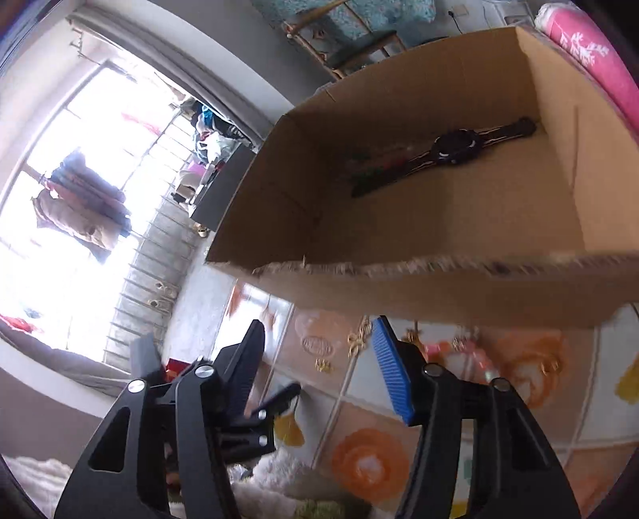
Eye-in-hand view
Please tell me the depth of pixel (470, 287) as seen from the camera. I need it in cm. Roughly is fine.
10 cm
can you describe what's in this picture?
a black two-jawed gripper is over a tiled-pattern surface with some jewelry on it, next to an open cardboard box holding a dark watch, with a bright barred window and hanging clothes in the background.
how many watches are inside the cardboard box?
there's one watch in the box.
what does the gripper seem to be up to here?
putting away or sorting accessories
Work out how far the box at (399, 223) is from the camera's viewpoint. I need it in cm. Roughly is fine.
25 cm
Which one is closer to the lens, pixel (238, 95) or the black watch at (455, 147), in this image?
The black watch at (455, 147)
